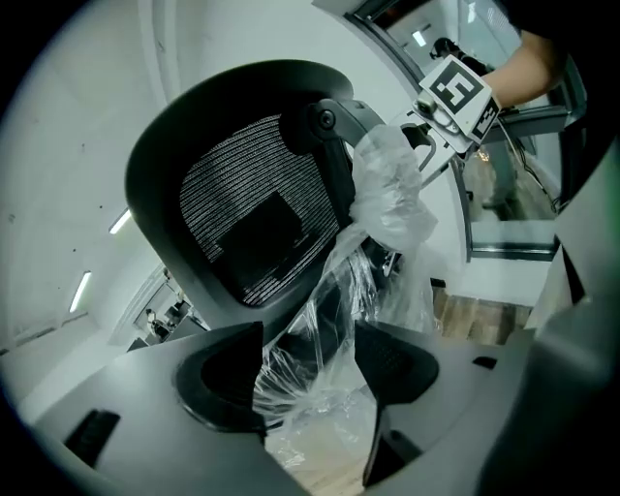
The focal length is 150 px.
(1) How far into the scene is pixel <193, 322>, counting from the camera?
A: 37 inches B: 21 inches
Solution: A
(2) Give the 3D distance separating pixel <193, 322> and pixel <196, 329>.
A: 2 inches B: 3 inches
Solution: B
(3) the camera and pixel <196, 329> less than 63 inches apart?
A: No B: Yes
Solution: B
